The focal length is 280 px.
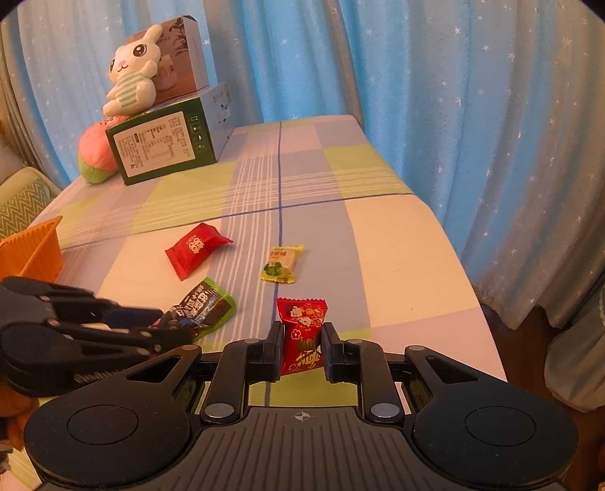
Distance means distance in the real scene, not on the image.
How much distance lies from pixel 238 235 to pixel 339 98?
513 millimetres

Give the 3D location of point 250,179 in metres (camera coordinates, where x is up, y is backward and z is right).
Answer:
(0.120, -0.399, -0.075)

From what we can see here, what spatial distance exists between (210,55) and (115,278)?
23.53 inches

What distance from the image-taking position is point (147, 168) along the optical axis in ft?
1.492

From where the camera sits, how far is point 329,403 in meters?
0.169

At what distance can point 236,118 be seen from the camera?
2.113ft

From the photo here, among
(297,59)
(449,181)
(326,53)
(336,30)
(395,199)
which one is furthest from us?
(449,181)

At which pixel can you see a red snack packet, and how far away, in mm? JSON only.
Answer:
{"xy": [197, 247], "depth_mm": 271}

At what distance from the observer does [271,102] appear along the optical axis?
68.7 centimetres

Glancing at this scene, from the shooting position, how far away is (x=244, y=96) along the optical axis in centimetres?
61.5

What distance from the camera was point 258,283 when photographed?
25.4 centimetres

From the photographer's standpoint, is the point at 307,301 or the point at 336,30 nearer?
the point at 307,301

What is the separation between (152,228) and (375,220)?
0.938ft

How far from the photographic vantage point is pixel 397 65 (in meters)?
0.550

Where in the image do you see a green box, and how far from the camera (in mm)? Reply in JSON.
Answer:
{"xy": [163, 145], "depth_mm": 433}

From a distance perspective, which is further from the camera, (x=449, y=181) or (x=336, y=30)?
(x=449, y=181)

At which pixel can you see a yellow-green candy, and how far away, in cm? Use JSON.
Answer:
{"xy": [282, 263], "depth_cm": 25.5}

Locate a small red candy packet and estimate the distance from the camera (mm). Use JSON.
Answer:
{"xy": [303, 332], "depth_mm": 139}

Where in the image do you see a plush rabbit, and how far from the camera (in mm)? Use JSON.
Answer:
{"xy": [131, 70], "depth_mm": 360}

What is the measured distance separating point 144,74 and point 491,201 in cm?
96.5

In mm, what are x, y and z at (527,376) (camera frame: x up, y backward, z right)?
(-452, -779, 888)

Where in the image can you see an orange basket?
(30, 247)

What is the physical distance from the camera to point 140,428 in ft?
0.149
